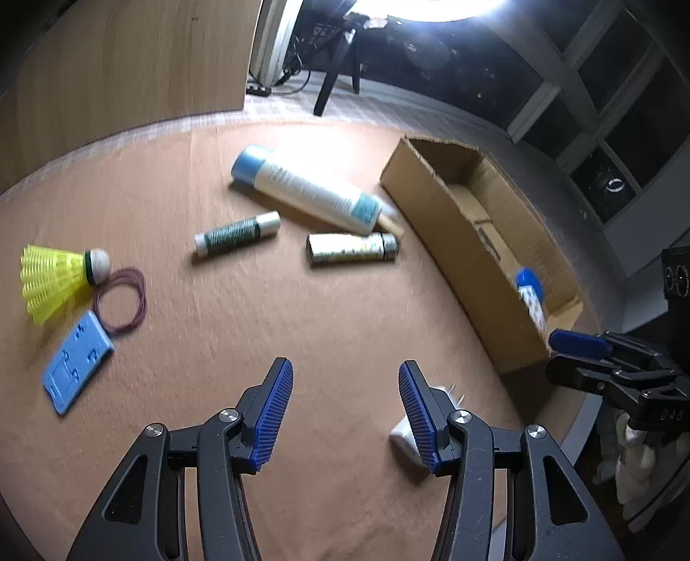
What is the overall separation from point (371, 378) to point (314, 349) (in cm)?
4.4

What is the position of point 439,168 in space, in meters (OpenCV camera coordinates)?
(0.116, -0.155, 0.294)

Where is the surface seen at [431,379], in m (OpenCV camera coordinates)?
(0.064, 0.065, 0.188)

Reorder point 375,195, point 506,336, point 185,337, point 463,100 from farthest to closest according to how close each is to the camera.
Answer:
point 463,100
point 375,195
point 506,336
point 185,337

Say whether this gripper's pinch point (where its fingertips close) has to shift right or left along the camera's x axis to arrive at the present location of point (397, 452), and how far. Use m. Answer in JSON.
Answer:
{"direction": "right", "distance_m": 0.035}

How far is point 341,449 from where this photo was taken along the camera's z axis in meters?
0.147

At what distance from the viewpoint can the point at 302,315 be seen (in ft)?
0.594

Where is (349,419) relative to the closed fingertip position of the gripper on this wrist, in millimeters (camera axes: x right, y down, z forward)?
(2, 46, 27)

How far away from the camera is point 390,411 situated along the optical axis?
0.168 meters

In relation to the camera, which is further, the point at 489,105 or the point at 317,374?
the point at 489,105

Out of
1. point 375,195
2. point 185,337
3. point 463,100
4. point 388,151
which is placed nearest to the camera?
point 185,337

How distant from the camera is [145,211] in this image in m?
0.174

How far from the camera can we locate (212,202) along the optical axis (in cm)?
19.9

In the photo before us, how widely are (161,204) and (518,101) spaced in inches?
39.16

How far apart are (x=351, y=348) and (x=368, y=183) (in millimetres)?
181

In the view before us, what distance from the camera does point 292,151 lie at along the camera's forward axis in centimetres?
25.9

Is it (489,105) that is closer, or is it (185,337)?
(185,337)

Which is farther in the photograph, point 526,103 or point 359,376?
point 526,103

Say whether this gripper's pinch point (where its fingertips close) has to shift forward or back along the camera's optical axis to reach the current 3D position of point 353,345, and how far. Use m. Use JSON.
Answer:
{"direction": "forward", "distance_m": 0.052}

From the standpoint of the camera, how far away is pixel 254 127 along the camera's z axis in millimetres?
264

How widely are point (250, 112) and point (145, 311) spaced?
29.5 cm

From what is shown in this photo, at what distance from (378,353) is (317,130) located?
0.915 feet

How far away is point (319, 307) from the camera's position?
187 millimetres

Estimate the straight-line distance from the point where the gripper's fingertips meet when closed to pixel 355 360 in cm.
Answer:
4.8

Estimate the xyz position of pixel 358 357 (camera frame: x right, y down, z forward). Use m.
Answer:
(0.008, 0.044, 0.179)

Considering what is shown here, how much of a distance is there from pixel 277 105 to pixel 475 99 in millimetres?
595

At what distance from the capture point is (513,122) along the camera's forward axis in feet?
2.254
